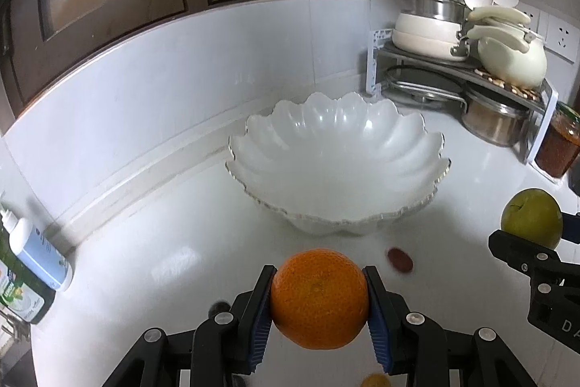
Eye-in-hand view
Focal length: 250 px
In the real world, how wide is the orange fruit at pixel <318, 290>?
I'd put it at 3.9 centimeters.

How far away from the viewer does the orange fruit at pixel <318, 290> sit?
Around 8.9 centimeters.

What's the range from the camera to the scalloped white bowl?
I'd estimate 35.5 centimeters.

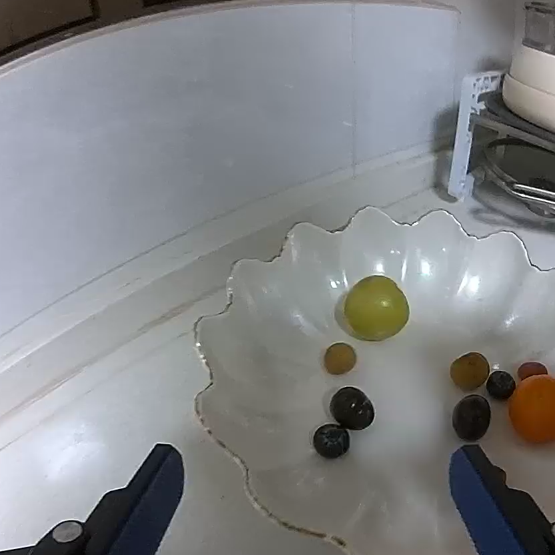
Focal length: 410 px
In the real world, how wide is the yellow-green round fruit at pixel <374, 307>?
I'd put it at 4.6 centimeters.

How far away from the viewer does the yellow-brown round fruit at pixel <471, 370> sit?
Around 26.8 centimeters.

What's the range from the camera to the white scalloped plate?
I'd estimate 22.6 centimeters.

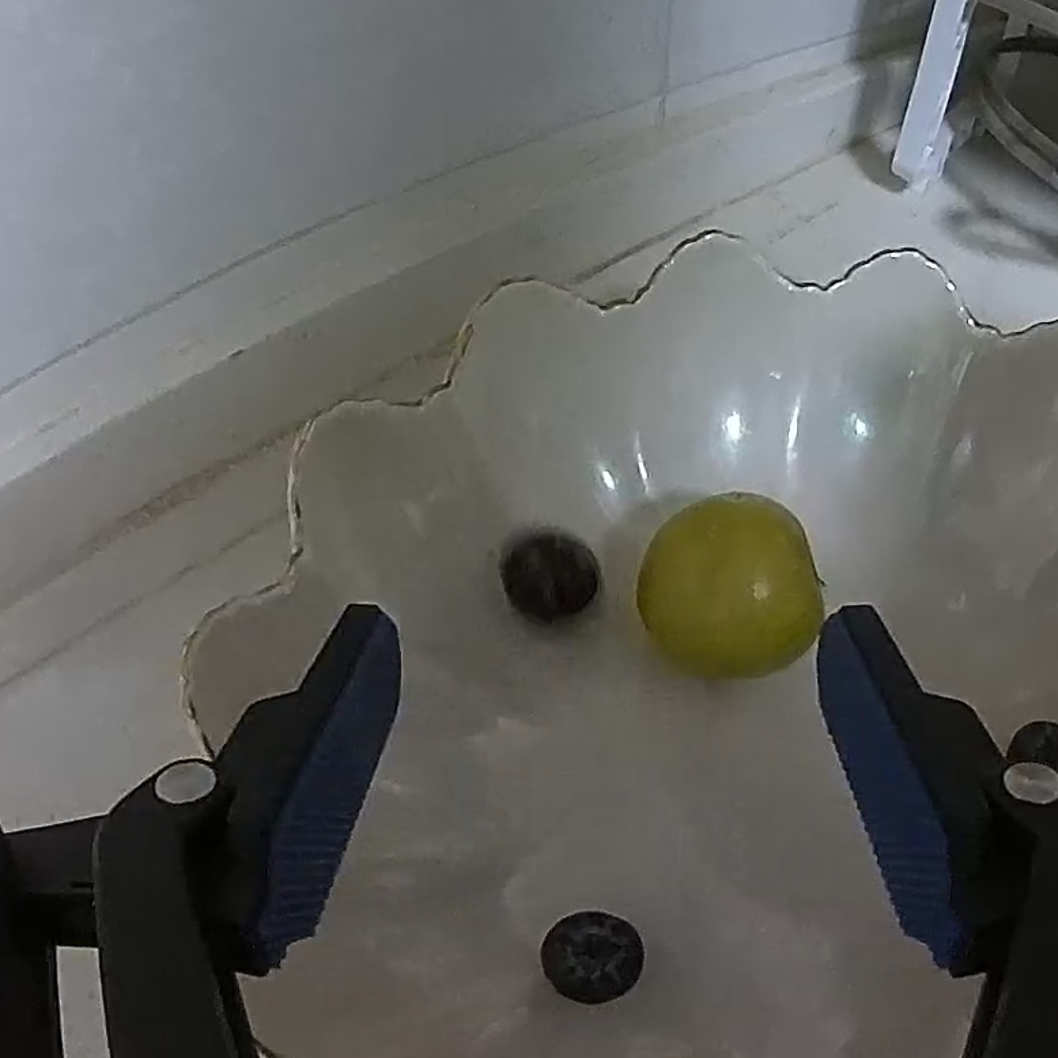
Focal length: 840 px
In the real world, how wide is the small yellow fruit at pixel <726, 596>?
I'd put it at 4.4 centimeters.

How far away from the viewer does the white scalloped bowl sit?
Around 23.0 centimeters.

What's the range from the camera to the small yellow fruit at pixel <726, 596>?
I'd estimate 19.2 centimeters.

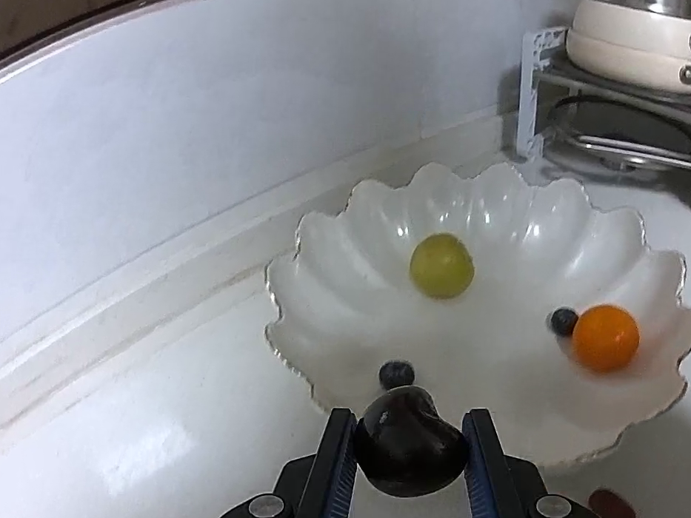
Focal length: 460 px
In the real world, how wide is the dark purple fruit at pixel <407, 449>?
I'd put it at 2.3 centimeters.

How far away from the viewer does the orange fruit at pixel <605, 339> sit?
Around 27.0 centimeters.

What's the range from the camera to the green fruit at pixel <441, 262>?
I'd estimate 32.7 centimeters.

